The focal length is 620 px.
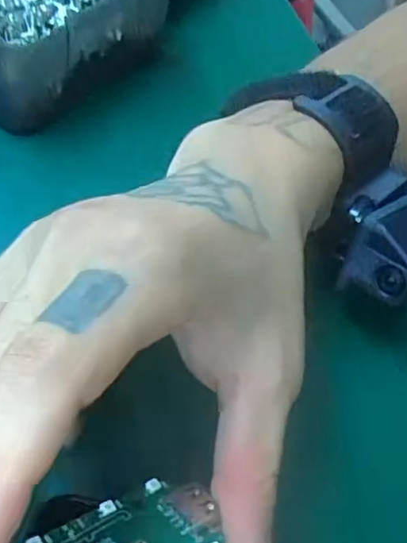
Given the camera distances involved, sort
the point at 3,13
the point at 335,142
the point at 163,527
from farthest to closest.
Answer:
the point at 3,13 > the point at 335,142 > the point at 163,527

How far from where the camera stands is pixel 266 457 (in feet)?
0.552

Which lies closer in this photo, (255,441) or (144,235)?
(144,235)

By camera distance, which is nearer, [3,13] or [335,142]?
[335,142]

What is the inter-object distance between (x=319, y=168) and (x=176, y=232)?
0.272 feet

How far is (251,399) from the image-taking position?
6.65 inches

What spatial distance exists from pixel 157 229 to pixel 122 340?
3.0cm

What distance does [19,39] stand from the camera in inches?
11.34

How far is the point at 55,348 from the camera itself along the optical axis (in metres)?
0.121

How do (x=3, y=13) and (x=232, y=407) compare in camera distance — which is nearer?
(x=232, y=407)

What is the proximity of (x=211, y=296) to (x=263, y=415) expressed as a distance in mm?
39

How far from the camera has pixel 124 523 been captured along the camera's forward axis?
0.161 metres

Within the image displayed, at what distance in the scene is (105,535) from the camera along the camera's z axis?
156 mm

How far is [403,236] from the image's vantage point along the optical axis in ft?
0.760

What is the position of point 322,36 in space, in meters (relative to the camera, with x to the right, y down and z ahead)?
(0.273, -0.542, 1.476)

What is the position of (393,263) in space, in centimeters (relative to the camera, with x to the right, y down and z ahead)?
(6.5, -0.2, 21.8)

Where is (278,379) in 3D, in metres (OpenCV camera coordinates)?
(0.021, 0.030, 0.171)

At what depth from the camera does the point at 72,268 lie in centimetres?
14.4

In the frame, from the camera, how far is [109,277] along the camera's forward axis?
13.5 centimetres

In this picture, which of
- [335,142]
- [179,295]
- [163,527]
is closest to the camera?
[179,295]

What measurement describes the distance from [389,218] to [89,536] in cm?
14.7

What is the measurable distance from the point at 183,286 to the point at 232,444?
2.02 inches

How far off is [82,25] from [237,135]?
0.112 metres
